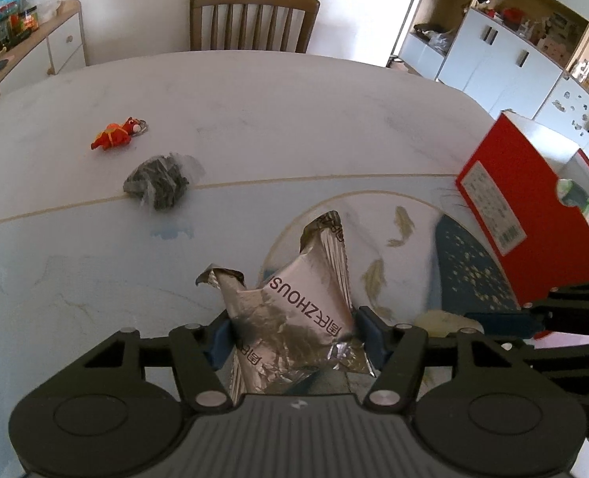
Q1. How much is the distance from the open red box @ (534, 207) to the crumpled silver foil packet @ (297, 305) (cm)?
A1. My estimate is 24.0cm.

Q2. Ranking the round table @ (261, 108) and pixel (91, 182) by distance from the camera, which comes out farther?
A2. That's the round table @ (261, 108).

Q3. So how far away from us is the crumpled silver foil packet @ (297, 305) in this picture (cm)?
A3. Approximately 12.4cm.

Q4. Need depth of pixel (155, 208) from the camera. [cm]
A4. Depth: 19.6cm.

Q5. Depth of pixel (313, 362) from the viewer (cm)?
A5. Approximately 12.0cm.

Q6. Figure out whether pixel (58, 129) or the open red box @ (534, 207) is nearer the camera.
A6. The open red box @ (534, 207), by the look of it.

